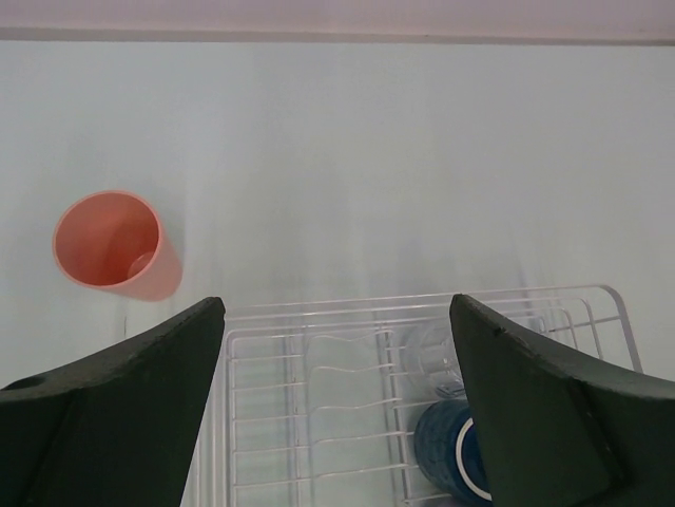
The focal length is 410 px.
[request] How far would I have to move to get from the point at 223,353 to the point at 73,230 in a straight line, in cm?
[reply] Best guess: 18.8 centimetres.
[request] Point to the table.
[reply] 422,158
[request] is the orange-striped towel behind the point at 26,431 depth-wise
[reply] This image doesn't seem to have an orange-striped towel in it.
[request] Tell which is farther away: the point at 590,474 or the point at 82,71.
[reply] That would be the point at 82,71.
